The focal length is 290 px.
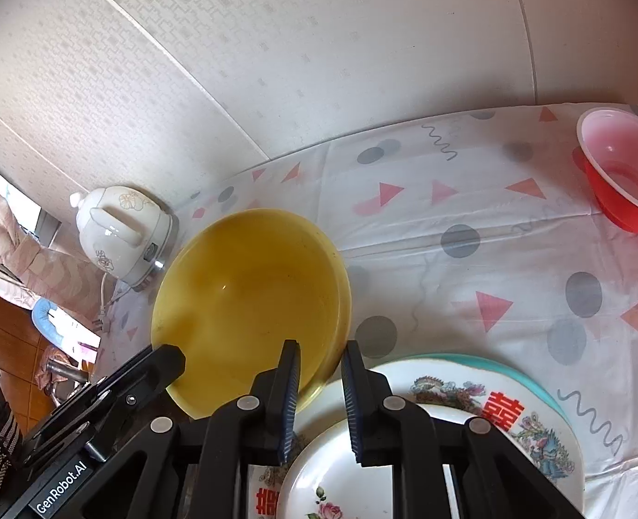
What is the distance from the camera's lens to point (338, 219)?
0.268m

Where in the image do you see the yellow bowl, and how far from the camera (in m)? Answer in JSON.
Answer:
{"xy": [248, 306], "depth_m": 0.171}

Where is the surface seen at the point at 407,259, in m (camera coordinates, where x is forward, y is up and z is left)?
(0.210, 0.001, -0.068)

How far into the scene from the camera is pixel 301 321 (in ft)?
0.503

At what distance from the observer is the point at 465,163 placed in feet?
0.739

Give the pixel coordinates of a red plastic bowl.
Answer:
[636,176]

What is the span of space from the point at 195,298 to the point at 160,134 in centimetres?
33.1

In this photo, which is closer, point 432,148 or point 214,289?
point 214,289

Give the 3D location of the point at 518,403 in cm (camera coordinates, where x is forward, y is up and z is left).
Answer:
(10.0, -6.9, -9.8)

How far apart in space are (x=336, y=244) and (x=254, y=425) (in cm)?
19.7

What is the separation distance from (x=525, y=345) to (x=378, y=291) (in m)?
0.114

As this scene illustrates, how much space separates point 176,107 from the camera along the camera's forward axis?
31.8 centimetres

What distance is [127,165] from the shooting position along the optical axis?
40.6cm

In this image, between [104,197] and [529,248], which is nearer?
[529,248]

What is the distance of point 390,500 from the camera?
0.391 feet

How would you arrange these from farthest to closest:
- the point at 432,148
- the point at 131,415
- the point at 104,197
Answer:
the point at 104,197, the point at 432,148, the point at 131,415

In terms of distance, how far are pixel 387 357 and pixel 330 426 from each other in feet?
0.201

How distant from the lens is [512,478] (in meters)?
0.042

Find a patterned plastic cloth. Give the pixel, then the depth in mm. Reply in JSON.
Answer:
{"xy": [488, 209], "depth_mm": 194}

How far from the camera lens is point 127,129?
0.340 meters
